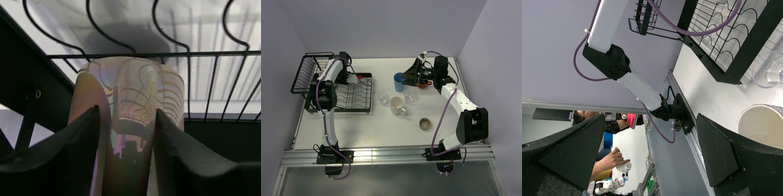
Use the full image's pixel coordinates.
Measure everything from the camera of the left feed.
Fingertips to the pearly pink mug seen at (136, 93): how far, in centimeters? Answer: 2.3 centimeters
